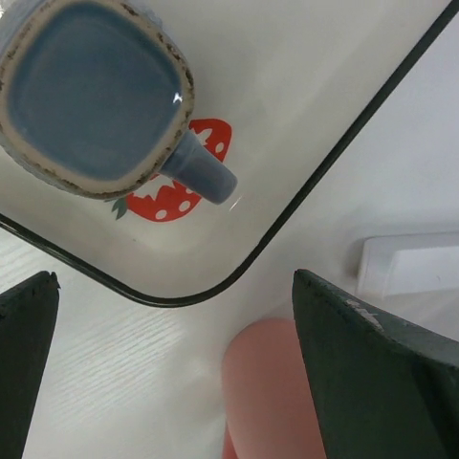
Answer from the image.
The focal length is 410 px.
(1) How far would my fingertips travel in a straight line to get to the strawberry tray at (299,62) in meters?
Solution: 0.120 m
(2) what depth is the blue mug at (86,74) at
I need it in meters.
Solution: 0.092 m
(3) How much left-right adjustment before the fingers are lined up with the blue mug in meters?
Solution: 0.019 m left
